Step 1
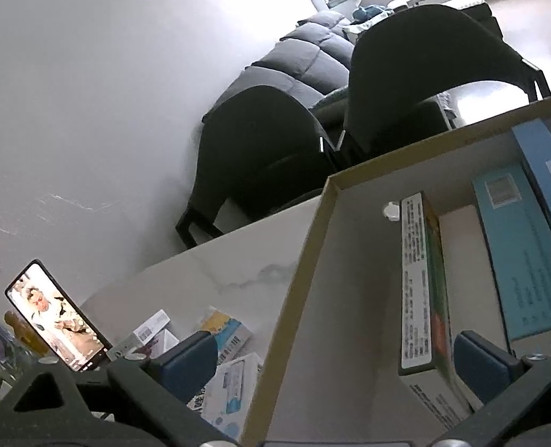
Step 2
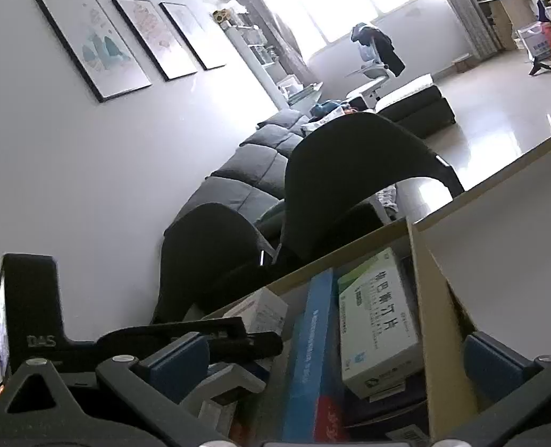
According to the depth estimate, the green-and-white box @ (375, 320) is 24 cm from the camera.
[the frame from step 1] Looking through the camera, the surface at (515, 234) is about 20 cm away.
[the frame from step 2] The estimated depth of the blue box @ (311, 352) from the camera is 25 cm.
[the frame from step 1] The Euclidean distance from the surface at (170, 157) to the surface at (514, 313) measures 126 cm.
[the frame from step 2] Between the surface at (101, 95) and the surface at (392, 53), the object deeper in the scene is the surface at (392, 53).
